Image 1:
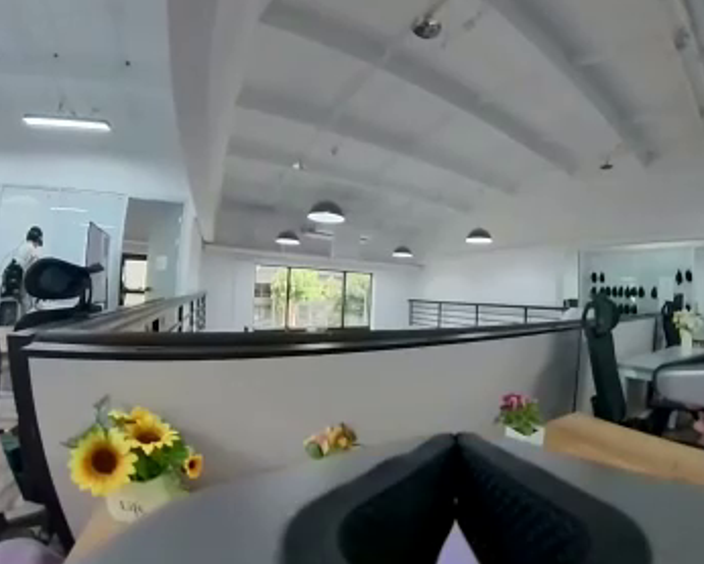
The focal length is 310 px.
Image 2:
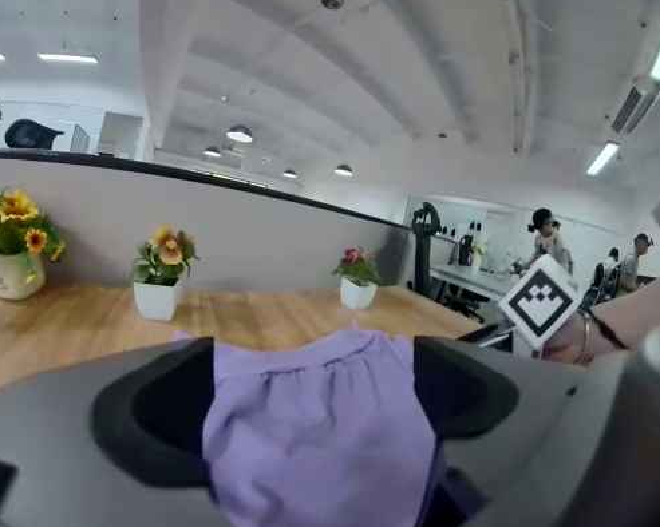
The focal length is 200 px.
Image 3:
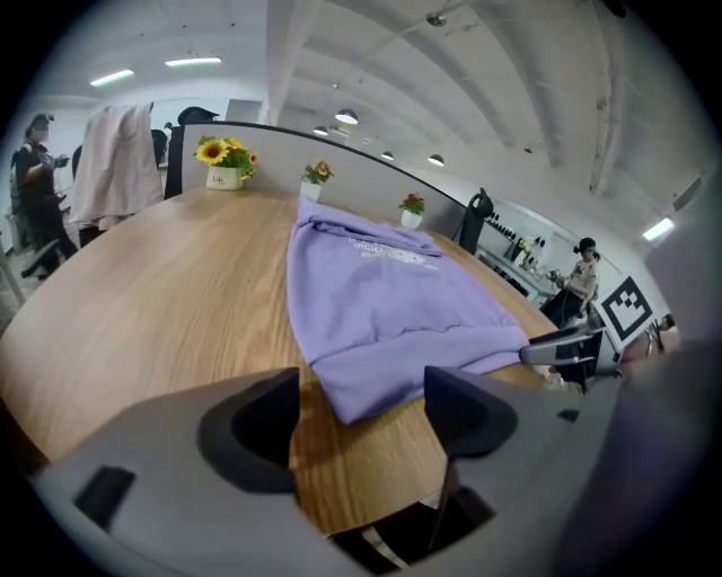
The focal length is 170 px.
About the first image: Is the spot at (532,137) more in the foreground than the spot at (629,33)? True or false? false
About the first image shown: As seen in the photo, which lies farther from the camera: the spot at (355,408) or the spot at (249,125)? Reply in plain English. Of the spot at (355,408) and the spot at (249,125), the camera is farther from the spot at (249,125).
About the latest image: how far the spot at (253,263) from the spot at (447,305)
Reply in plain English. The spot at (253,263) and the spot at (447,305) sit about 0.9ft from each other.
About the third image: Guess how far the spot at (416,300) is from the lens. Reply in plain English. The z-distance from the camera to the spot at (416,300) is 0.7ft.
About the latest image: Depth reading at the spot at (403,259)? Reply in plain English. The distance from the camera to the spot at (403,259) is 1.1ft.
